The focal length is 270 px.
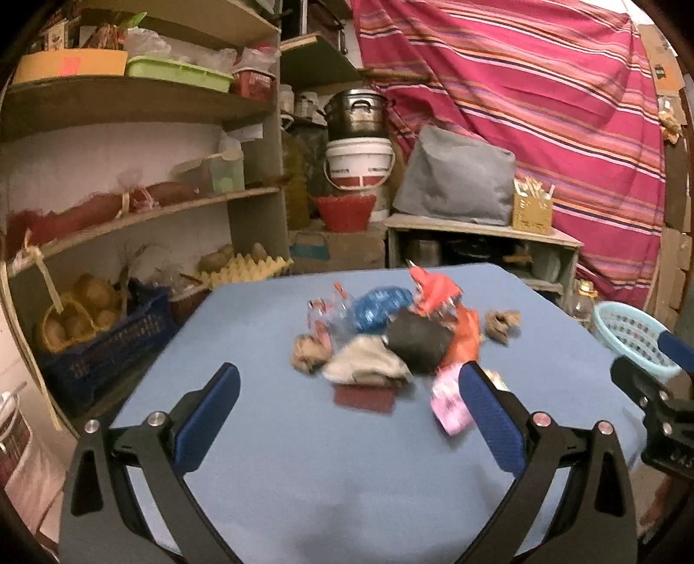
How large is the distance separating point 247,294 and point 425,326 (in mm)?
401

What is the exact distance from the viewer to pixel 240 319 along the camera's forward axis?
461 millimetres

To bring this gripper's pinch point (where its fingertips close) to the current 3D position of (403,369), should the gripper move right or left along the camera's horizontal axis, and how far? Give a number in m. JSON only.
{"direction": "right", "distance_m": 0.058}

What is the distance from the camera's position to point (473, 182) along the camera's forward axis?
0.862m

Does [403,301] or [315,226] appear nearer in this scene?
[403,301]

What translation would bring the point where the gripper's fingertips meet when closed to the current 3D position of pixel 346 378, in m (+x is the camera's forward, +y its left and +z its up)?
(0.145, 0.001, -0.067)

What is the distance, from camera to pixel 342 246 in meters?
0.906

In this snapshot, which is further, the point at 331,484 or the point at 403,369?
the point at 403,369

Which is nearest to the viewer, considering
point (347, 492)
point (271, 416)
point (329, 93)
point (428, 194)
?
point (347, 492)

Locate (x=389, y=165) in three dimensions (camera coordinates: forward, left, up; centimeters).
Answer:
(109.3, -18.6, 52.5)

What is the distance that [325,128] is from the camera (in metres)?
1.173

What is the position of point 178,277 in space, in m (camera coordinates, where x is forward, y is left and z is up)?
(0.620, 0.458, 0.020)

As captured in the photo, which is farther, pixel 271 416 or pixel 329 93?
pixel 329 93

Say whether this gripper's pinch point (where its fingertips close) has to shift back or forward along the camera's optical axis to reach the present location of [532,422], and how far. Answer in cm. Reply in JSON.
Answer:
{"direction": "back", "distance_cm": 7.1}

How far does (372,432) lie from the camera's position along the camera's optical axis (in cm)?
23.6

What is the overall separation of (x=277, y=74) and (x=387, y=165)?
0.608m

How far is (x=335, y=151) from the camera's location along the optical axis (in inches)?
41.60

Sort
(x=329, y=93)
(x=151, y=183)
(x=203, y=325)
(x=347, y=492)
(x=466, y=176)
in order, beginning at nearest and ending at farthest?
(x=347, y=492), (x=203, y=325), (x=151, y=183), (x=466, y=176), (x=329, y=93)

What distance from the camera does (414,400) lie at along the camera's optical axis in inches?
10.65

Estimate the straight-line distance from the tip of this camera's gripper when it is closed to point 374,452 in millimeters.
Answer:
149

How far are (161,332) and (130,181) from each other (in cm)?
37.7

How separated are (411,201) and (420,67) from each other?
0.728 meters

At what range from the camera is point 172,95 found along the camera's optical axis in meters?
0.421

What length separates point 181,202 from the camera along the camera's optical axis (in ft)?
1.795

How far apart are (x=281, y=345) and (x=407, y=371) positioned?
0.198 metres

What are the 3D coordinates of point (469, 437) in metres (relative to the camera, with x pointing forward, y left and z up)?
(0.212, -0.120, -0.150)

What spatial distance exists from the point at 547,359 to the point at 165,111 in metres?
1.027
